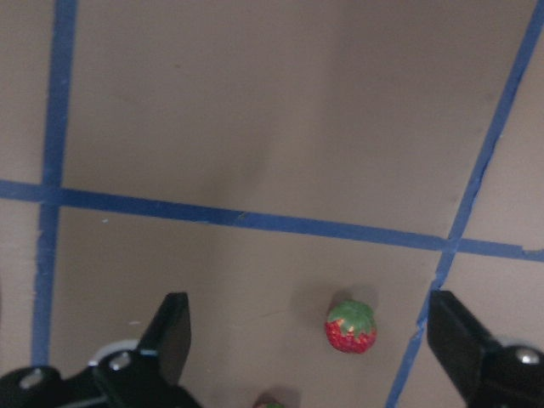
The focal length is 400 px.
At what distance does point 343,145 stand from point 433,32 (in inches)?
2.98

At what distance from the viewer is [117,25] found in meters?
0.185

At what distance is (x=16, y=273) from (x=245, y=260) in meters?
0.124

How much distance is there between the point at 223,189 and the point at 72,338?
4.95 inches

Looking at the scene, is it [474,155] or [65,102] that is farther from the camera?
[474,155]

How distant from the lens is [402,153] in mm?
231

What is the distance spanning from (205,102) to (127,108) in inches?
1.50

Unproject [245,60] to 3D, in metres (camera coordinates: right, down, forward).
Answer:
(-0.017, -0.071, 0.200)

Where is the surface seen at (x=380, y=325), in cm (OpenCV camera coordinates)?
(6.9, 8.4, 27.0)

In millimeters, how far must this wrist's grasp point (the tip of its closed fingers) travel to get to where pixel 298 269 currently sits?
85

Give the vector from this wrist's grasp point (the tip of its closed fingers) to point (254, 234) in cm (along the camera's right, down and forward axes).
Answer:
(-2.6, -2.0, 7.2)

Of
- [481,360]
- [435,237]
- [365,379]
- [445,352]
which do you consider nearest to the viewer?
[481,360]

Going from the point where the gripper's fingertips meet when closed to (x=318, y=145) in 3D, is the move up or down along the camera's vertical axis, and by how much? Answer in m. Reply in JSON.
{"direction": "up", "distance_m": 0.070}

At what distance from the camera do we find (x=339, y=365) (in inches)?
10.82

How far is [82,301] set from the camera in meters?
0.226

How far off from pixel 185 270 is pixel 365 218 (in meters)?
0.111

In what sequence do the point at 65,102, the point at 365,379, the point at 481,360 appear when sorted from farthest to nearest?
the point at 365,379, the point at 65,102, the point at 481,360

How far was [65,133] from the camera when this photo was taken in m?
0.196

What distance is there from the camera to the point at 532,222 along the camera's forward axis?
26.4cm

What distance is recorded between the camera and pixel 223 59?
19.8cm

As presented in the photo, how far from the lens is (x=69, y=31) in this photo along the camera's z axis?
0.183m

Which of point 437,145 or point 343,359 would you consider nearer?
point 437,145

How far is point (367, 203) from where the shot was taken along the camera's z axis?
0.780 feet

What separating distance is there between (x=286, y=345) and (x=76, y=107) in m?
0.187

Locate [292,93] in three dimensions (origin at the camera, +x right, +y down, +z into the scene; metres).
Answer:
(0.007, -0.058, 0.209)

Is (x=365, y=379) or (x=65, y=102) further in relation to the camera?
(x=365, y=379)

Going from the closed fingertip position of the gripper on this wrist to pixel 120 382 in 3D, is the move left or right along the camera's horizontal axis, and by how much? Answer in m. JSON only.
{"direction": "left", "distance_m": 0.048}
